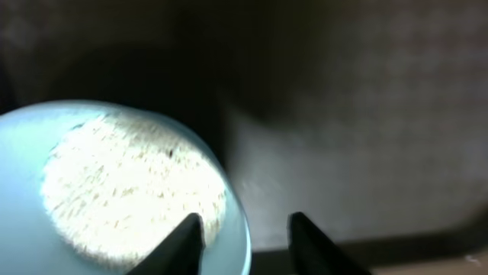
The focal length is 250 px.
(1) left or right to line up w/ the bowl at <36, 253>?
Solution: Left!
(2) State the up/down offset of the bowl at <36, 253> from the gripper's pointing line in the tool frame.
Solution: Should be 3.6 cm down.
